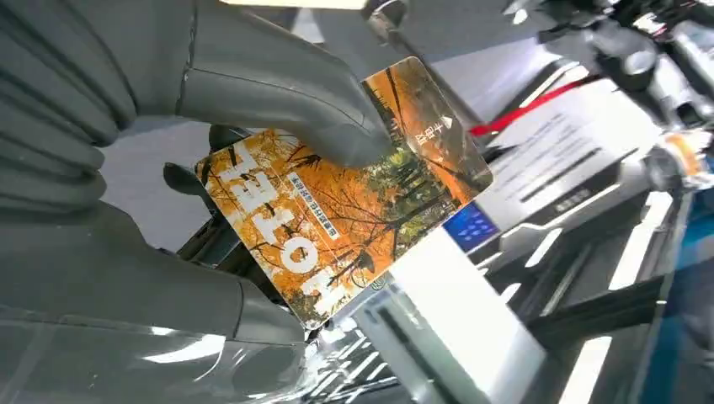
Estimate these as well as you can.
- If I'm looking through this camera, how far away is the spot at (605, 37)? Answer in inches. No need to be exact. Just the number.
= 59
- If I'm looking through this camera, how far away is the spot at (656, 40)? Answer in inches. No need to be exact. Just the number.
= 57
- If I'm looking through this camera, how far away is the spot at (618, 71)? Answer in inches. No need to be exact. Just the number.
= 62
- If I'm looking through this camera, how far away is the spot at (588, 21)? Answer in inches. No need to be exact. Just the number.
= 60
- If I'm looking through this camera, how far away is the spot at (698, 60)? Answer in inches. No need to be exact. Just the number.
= 56
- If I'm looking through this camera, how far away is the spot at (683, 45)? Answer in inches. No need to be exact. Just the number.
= 57
